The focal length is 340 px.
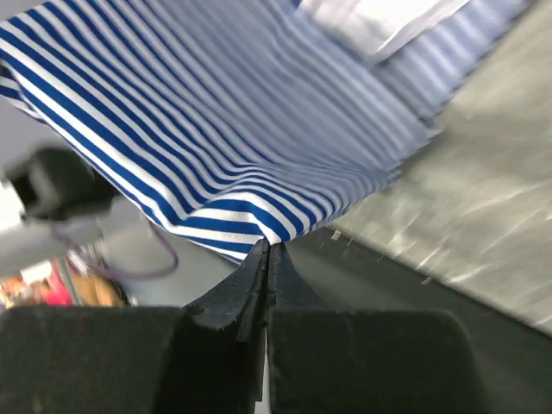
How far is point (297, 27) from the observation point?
0.688 ft

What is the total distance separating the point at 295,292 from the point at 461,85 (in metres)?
0.166

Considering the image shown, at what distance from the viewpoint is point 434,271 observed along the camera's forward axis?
238mm

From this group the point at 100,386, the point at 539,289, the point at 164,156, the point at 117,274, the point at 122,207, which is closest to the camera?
the point at 100,386

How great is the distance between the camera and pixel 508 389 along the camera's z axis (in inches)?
9.03

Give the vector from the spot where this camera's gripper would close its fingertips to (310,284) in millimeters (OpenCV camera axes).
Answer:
(32, 58, 179)

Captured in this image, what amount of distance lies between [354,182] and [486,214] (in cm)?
8.7

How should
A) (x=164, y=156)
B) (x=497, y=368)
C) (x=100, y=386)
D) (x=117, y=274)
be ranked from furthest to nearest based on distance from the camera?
(x=117, y=274) → (x=497, y=368) → (x=164, y=156) → (x=100, y=386)

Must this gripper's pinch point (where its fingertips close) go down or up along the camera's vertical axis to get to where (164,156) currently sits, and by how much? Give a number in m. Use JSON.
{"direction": "up", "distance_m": 0.041}

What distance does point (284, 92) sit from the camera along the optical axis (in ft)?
0.661

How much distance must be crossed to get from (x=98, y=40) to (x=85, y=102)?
1.56 inches

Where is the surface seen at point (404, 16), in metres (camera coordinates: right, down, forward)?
(0.070, -0.108, 0.192)

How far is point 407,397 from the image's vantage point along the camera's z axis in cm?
2.8

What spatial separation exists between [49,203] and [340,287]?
0.318m

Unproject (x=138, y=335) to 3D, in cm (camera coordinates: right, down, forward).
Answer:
(-1.4, 1.2, 3.2)

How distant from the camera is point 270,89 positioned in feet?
0.652

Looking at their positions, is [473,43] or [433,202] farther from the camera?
[433,202]

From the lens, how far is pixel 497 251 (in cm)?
20.5

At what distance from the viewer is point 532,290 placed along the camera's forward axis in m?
0.200

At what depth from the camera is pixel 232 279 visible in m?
0.097

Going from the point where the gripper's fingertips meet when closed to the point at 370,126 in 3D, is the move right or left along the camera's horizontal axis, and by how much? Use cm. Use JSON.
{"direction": "right", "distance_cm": 5.9}

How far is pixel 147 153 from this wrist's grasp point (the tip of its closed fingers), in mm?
70

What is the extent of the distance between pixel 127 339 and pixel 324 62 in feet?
0.680

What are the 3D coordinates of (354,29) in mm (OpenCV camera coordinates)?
(44, -109, 208)

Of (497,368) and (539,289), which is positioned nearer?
(539,289)

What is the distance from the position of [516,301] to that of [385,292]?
9.0 centimetres

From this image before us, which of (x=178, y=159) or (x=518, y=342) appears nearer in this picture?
(x=178, y=159)
